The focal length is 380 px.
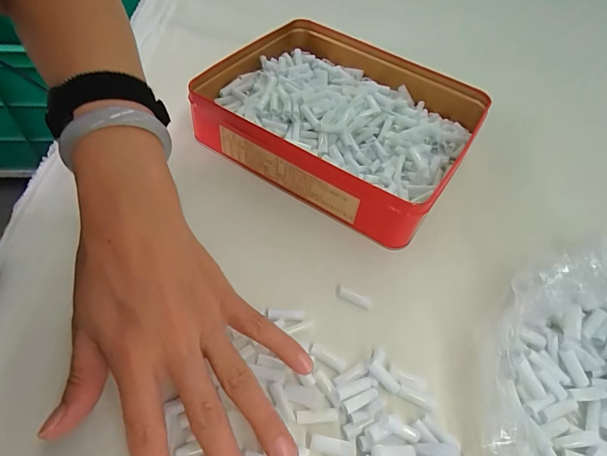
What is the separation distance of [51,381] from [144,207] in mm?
133

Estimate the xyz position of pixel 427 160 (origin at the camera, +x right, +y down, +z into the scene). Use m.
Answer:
(0.114, -0.062, 0.342)

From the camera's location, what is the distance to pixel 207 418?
0.190 meters

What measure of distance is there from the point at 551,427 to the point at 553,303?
0.262ft

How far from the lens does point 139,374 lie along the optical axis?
0.193m

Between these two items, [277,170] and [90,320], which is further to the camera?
[277,170]

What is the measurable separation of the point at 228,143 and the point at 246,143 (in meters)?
0.028

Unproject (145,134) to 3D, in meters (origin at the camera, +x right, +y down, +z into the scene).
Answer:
(-0.101, -0.059, 0.240)

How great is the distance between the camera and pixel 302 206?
0.349 meters

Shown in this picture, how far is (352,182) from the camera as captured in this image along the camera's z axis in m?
0.294

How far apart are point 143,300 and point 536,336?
26.6 centimetres

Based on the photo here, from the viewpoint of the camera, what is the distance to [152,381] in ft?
0.636

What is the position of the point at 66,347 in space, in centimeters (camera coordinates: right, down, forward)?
(-16.1, 8.1, 25.6)

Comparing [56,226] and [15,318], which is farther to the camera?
[56,226]

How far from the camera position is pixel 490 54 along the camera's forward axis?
106.5 cm

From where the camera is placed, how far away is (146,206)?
0.218 metres

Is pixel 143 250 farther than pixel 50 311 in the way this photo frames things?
No

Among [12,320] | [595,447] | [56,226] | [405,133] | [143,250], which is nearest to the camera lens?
[143,250]

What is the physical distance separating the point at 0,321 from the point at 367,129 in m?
0.337

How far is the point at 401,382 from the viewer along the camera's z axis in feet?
0.825

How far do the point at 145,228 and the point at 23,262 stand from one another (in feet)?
0.471

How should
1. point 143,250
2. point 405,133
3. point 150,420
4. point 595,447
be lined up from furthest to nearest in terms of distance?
point 405,133, point 595,447, point 143,250, point 150,420

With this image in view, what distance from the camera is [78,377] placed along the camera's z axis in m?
0.198
